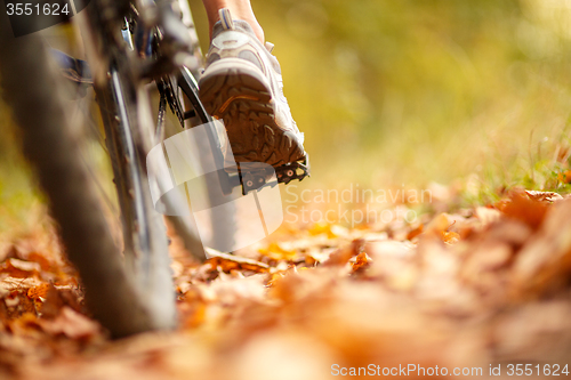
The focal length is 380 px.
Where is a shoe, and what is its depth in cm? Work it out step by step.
Pixel: (249, 96)
Opposite edges: (219, 10), (278, 166)
Apparent size = sqrt((278 - 219)^2 + (166 - 10)^2) = 167 px
Actual size: about 20.6 cm
Depth = focal length * actual size / apparent size = 380 * 20.6 / 167 = 46.9 cm
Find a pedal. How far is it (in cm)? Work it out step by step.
Pixel: (280, 175)
Opposite edges: (241, 183), (310, 167)
Apparent size = sqrt((310 - 241)^2 + (183 - 167)^2) = 71 px
Actual size: about 10.8 cm
Depth = focal length * actual size / apparent size = 380 * 10.8 / 71 = 57.8 cm
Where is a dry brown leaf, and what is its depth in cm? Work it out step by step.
Pixel: (234, 263)
Opposite edges: (209, 258), (268, 269)
Apparent size = sqrt((268 - 209)^2 + (269 - 258)^2) = 60 px
Actual size: about 8.5 cm
Depth = focal length * actual size / apparent size = 380 * 8.5 / 60 = 53.8 cm
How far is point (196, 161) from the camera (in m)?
0.705
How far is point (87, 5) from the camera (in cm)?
38.0
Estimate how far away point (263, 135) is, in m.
0.495
